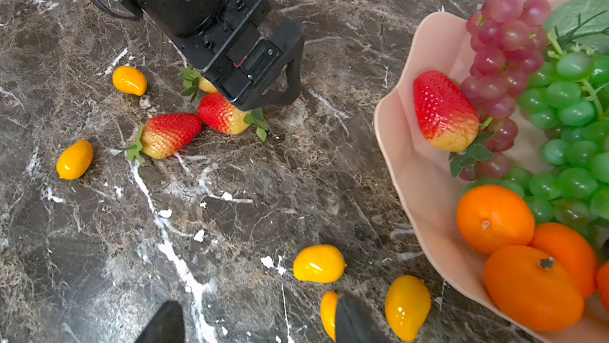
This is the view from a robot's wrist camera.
> If we cropped this photo down to only its left half, would the tangerines near (496, 218) still be in it? Format: JSON
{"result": "no"}
> Measuring the gap starting at the gripper and ending at the tangerines near (496, 218), which direction would the ruler point, from the camera's view, right or left? Format: JSON
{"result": "right"}
